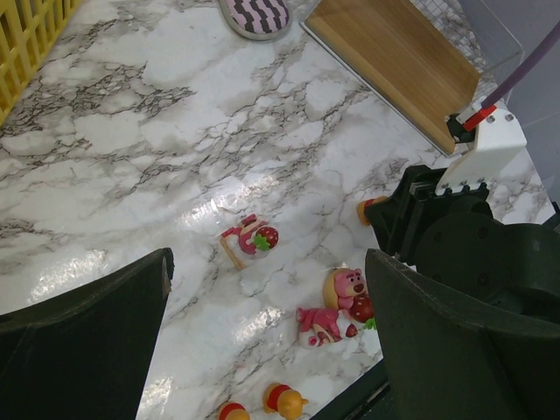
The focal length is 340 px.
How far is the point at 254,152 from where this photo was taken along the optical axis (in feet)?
1.305

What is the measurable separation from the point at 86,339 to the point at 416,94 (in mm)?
541

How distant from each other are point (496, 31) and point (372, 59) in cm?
34.1

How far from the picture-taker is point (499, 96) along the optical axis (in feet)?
0.871

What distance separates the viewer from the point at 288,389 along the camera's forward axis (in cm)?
33.1

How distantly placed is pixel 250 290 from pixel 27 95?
28.2 centimetres

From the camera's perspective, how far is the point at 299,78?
44.5 centimetres

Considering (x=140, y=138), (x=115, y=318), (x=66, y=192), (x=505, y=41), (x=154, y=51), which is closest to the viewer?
(x=115, y=318)

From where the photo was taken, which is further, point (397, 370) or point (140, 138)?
point (140, 138)

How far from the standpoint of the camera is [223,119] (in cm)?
39.0

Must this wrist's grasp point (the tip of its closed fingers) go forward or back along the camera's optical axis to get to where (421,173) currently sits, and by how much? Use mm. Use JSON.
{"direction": "forward", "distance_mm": 145}

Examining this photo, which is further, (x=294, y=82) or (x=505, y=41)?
(x=505, y=41)

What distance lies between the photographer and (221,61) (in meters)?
0.402

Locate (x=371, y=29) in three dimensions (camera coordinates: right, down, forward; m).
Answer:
(0.131, -0.272, 0.500)

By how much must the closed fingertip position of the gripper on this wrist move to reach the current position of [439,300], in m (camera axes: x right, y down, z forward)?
(0.047, 0.003, -0.062)

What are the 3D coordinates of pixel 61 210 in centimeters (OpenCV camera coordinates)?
(-20.0, -0.3, 30.7)

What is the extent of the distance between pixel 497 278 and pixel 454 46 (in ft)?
1.765

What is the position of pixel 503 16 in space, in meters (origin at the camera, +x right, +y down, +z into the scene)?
(0.409, -0.366, 0.626)

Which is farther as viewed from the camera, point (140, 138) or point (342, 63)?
point (342, 63)

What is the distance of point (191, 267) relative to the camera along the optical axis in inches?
13.58

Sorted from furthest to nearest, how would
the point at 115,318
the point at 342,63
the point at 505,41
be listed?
the point at 505,41 → the point at 342,63 → the point at 115,318

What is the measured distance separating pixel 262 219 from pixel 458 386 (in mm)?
323

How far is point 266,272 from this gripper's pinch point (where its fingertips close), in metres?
0.233

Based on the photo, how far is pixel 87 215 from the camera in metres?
0.315

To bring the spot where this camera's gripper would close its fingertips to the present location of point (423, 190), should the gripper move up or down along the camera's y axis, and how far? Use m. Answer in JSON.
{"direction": "up", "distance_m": 0.039}

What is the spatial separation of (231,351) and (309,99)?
0.317 meters

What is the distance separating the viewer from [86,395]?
85 mm
